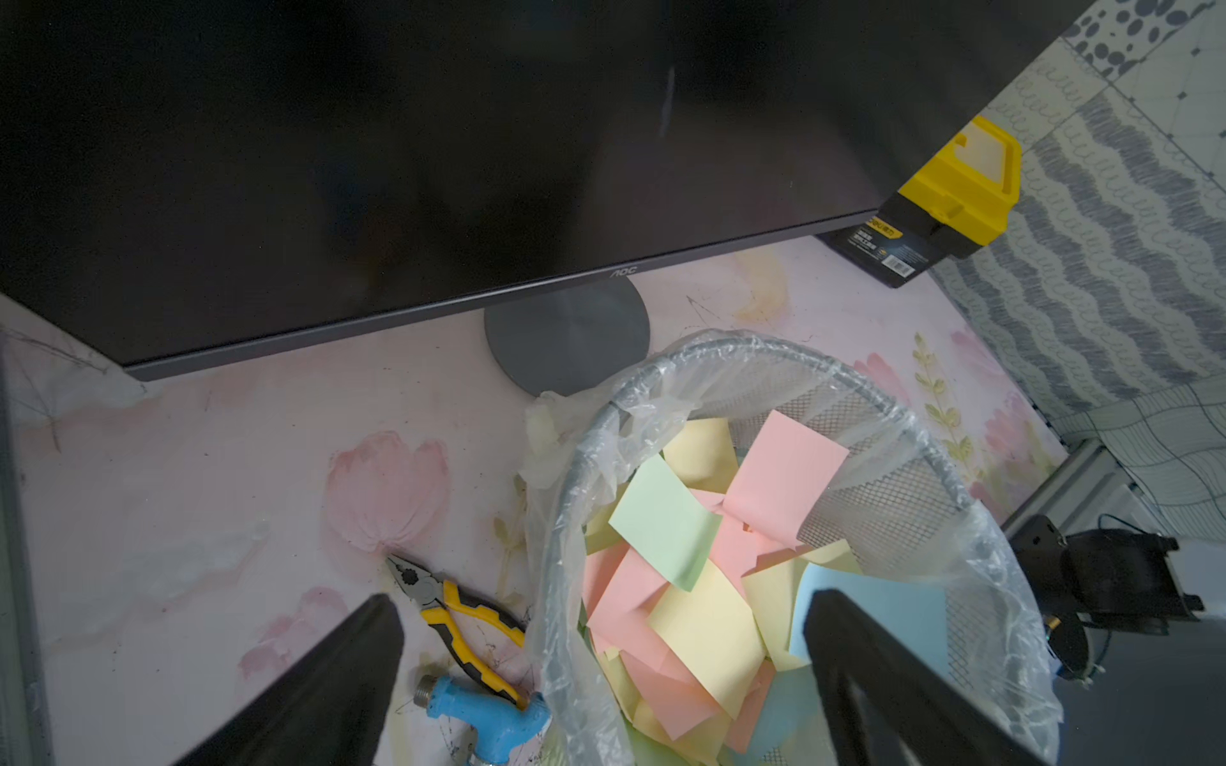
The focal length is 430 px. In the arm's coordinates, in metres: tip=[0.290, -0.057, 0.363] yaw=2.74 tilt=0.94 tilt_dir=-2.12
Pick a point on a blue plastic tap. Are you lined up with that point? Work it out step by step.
Blue plastic tap: pixel (504, 724)
Going straight down, the gripper lands at: (567, 610)
Error right in the picture ≈ -0.021 m
Error up in the picture ≈ -0.079 m
Picture right, in the arm's axes = (cos(yaw), sin(yaw)) = (cos(2.74), sin(2.74)) = (-0.920, 0.391)
Picture up, in the arm's axes = (-sin(yaw), cos(yaw)) = (-0.391, -0.920)
Move = error right × picture right + error up × picture up = -0.021 × (-0.920, 0.391) + (-0.079) × (-0.391, -0.920) = (0.050, 0.064) m
Goal = tip + move = (0.290, -0.057) + (0.050, 0.064) = (0.340, 0.007) m
Length of the move = √(0.050² + 0.064²) = 0.081 m
Lined up (within 0.02 m)? 0.081 ≥ 0.02, so no
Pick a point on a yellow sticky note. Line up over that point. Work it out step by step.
Yellow sticky note: pixel (700, 620)
Going straight down, the gripper lands at: (567, 610)
Error right in the picture ≈ 0.089 m
Error up in the picture ≈ -0.008 m
Picture right, in the arm's axes = (cos(yaw), sin(yaw)) = (cos(2.74), sin(2.74)) = (-0.920, 0.391)
Picture up, in the arm's axes = (-sin(yaw), cos(yaw)) = (-0.391, -0.920)
Move = error right × picture right + error up × picture up = 0.089 × (-0.920, 0.391) + (-0.008) × (-0.391, -0.920) = (-0.079, 0.042) m
Goal = tip + move = (0.290, -0.057) + (-0.079, 0.042) = (0.211, -0.015) m
Length of the move = √((-0.079)² + 0.042²) = 0.089 m
Lined up before the move (within 0.02 m)? 0.089 ≥ 0.02, so no
